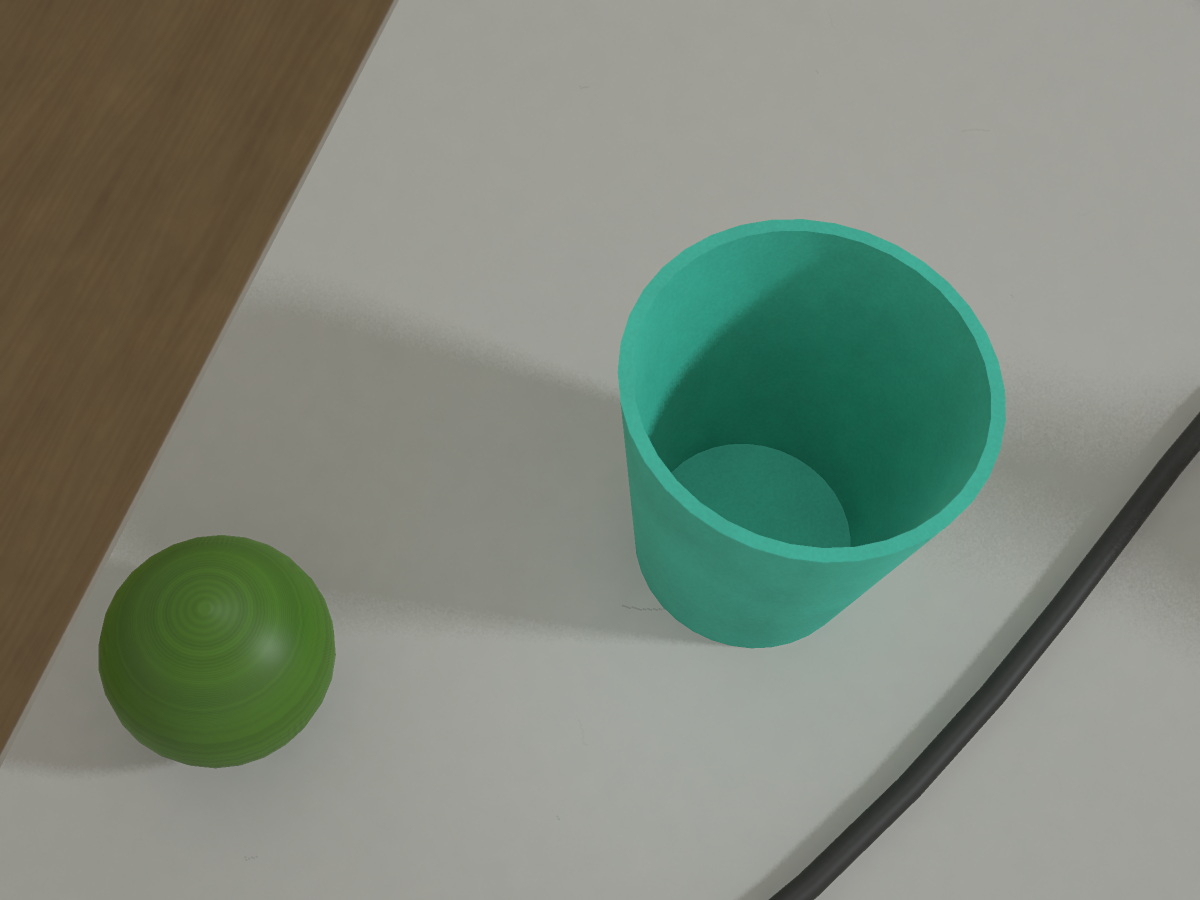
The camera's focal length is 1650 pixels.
The z-distance from the camera to the cup at (x=798, y=423) is 40.1cm.
The z-distance from the camera to the surface at (x=1126, y=692) is 39.5cm.
Looking through the camera, the ball at (x=216, y=651) is about 33.0cm away.
Of the surface at (x=226, y=260) and the surface at (x=785, y=417), the one in front from the camera's view is the surface at (x=785, y=417).
The camera sees the surface at (x=616, y=314) at a depth of 43.0cm.
The surface at (x=210, y=244) appears at a camera distance of 149.6cm.
